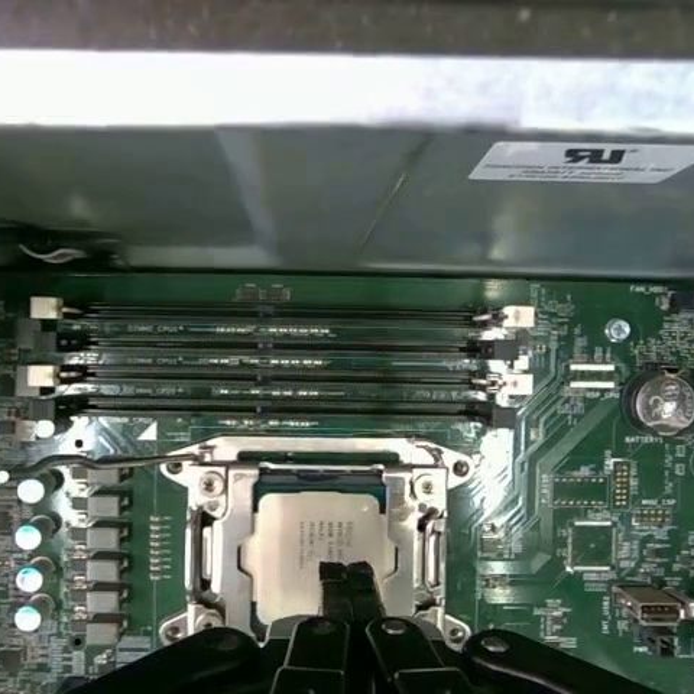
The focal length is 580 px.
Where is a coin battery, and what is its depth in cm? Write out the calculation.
Location: (664, 401)
Endpoints: (660, 369), (660, 434)
Span in pixels = 434 - 369 = 65 px
Physical span ≈ 2.1 cm
Distance = focal length · physical span / span in pixels = 580 · 2.1 / 65 = 18.7 cm
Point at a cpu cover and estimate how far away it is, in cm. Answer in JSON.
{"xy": [217, 540], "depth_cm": 18.2}
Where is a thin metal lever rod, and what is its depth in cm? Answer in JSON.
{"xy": [120, 460], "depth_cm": 18.5}
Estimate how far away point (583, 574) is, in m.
0.191
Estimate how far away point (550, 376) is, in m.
0.191
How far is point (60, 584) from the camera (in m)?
0.188
